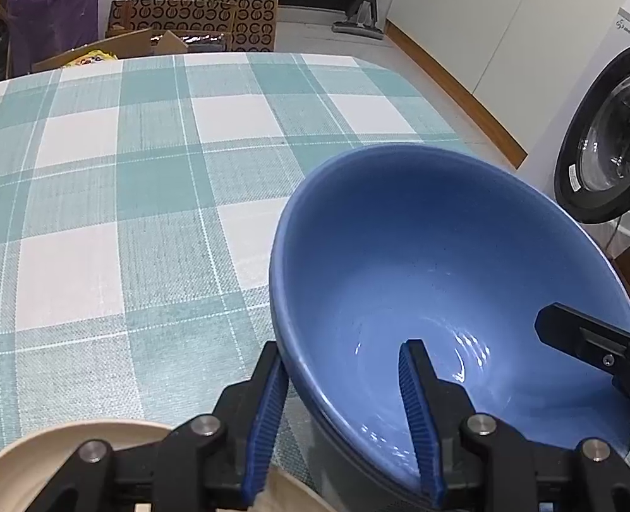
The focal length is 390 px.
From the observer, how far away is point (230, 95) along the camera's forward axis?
366 mm

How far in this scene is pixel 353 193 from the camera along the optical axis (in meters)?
0.168

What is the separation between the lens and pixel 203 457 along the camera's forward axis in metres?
0.072

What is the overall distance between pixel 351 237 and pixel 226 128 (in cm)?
21.0

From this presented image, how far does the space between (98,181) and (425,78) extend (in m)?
1.657

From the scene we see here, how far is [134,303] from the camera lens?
21.5 cm

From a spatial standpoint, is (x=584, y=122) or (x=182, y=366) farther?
(x=584, y=122)

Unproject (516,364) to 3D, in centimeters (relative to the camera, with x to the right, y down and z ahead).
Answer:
(10.6, 5.8, 18.0)

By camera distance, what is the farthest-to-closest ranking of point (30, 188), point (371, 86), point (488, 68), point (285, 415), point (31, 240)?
point (488, 68)
point (371, 86)
point (30, 188)
point (31, 240)
point (285, 415)

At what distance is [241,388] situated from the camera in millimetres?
97

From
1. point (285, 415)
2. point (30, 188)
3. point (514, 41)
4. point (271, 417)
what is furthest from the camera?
point (514, 41)

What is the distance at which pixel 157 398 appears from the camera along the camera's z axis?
0.607ft

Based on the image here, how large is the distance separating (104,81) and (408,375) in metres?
0.412

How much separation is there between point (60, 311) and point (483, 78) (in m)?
1.560

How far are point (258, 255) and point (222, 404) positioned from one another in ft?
0.557

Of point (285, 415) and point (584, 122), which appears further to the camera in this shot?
point (584, 122)

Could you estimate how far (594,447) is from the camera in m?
0.060

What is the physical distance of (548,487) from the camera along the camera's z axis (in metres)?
0.060

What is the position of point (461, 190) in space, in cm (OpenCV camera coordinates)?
(7.6, -3.4, 19.0)

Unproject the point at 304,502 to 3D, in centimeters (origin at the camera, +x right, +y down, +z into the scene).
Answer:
(-0.6, 10.0, 13.4)

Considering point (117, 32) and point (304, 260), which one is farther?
point (117, 32)

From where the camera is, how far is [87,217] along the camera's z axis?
0.241m

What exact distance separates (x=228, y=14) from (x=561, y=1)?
1.069 meters
